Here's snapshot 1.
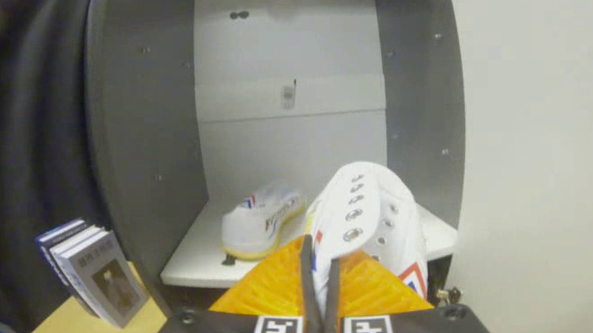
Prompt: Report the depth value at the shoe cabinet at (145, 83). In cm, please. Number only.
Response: 28.8

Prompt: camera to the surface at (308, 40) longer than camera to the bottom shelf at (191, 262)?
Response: yes

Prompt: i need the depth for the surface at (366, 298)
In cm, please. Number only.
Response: 9.7

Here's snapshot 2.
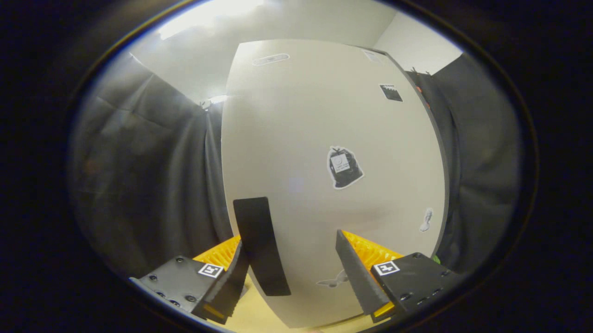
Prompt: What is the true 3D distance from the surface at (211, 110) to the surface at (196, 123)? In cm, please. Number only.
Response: 26.3

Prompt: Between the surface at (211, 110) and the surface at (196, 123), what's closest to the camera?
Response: surface at (196, 123)

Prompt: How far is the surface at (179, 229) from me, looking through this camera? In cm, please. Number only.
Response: 50.6

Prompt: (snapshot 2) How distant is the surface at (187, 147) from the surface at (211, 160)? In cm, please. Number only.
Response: 18.1

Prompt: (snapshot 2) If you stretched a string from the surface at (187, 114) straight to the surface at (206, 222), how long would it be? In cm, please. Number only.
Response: 75.0

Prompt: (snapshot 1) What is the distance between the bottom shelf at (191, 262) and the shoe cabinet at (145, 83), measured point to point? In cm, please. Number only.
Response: 23.4

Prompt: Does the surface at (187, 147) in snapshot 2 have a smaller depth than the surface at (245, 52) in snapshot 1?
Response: no

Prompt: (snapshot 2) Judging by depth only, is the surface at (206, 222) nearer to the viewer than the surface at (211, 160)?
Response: yes

